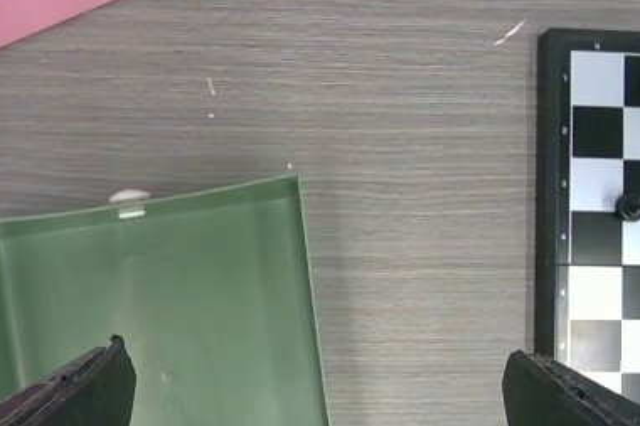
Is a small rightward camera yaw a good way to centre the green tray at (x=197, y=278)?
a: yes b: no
b
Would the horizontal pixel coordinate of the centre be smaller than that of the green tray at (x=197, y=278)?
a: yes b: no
b
